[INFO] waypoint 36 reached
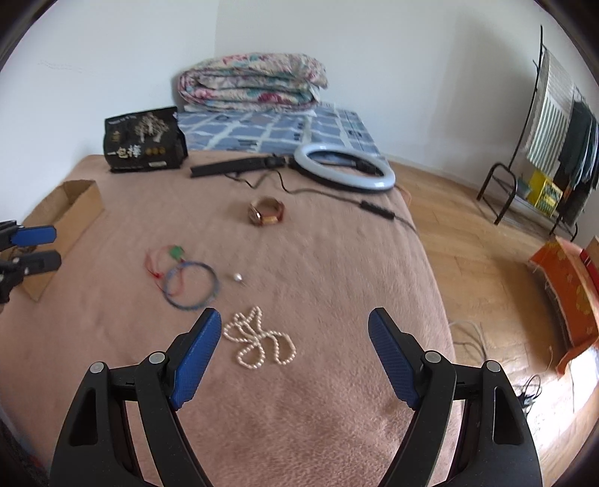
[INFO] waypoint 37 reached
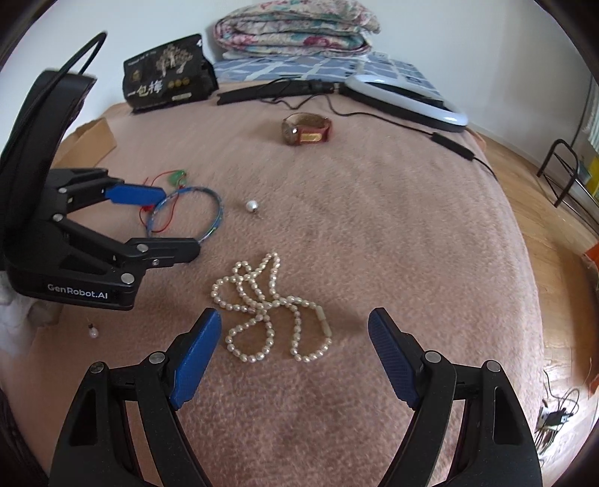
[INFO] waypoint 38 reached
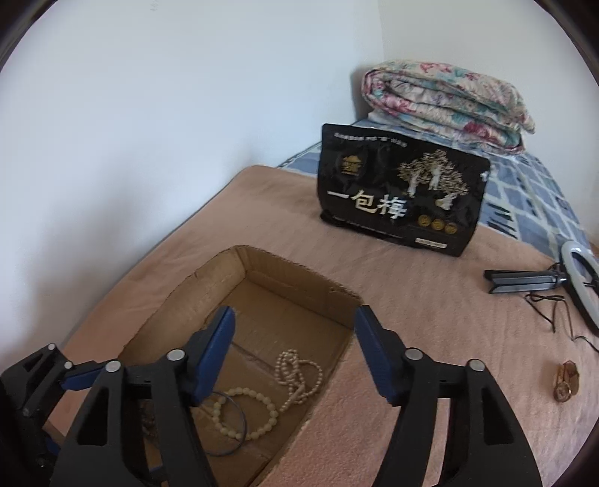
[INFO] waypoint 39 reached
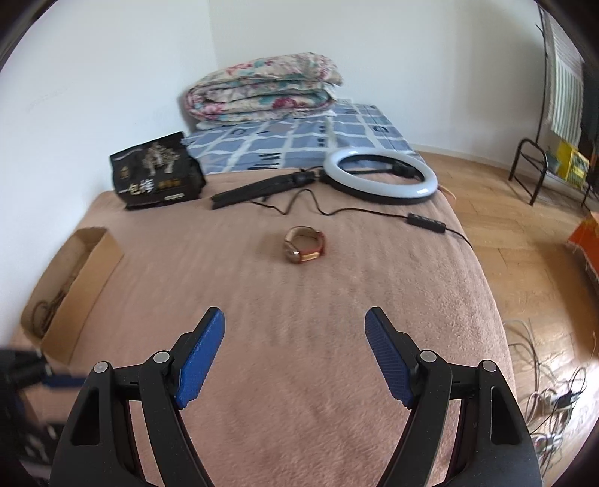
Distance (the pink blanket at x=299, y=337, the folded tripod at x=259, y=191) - 0.29 m
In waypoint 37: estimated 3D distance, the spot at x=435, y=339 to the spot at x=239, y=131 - 0.30 m
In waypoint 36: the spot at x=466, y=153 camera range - 1.32 m
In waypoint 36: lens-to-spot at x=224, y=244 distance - 0.31 m
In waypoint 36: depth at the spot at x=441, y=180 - 1.46 m
